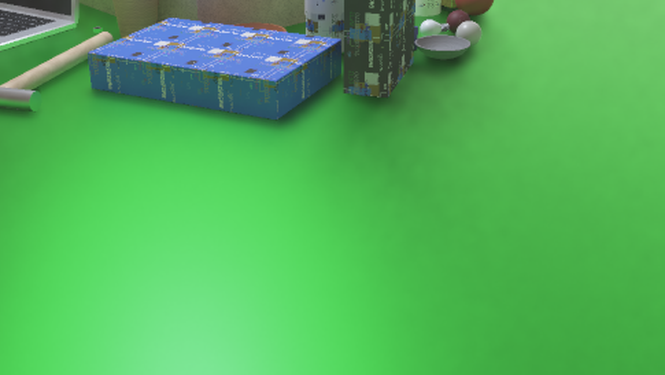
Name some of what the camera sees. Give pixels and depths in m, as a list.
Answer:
- bowl (442,46): 1.367 m
- cup (135,0): 1.371 m
- jar (325,4): 1.297 m
- box (379,7): 1.126 m

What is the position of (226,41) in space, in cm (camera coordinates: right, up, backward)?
(-14.9, 20.5, -123.3)

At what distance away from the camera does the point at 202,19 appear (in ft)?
4.50

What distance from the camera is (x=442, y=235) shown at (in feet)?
2.75

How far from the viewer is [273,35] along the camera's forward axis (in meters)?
1.26

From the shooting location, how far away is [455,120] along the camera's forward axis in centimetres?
110.4

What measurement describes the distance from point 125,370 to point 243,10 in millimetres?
876

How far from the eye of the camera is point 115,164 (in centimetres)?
98.4

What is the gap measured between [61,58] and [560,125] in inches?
27.55

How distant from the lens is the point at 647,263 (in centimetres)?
79.3

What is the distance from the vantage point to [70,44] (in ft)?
4.60

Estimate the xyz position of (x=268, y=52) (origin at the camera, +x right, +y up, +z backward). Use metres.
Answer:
(-0.087, 0.182, -1.186)

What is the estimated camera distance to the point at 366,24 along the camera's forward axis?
1.14 m
